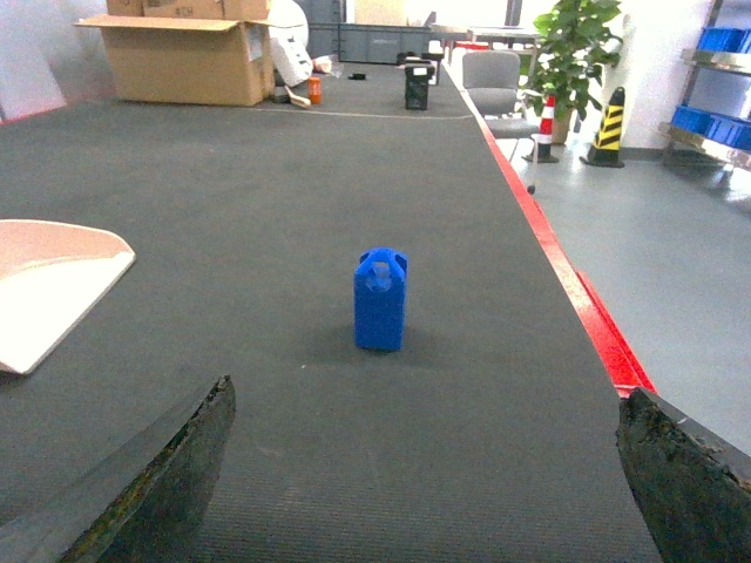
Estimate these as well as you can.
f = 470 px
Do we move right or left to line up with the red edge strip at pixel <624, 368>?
Right
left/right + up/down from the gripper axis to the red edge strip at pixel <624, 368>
21.2 cm to the right, then 21.6 cm down
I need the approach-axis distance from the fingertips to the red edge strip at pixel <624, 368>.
27.3 cm
